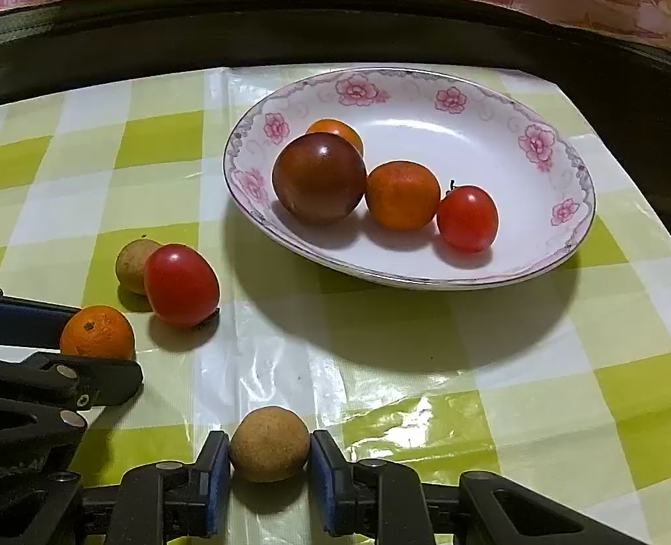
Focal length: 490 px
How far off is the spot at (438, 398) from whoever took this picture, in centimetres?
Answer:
approximately 18.0 cm
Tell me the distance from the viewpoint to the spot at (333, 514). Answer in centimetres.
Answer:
approximately 9.3 cm
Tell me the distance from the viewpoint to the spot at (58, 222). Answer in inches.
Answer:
approximately 9.4 in
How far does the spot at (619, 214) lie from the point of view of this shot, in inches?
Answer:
approximately 10.0 in
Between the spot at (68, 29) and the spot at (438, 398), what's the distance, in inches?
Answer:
approximately 14.7 in
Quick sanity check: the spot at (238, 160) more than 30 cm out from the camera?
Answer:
no
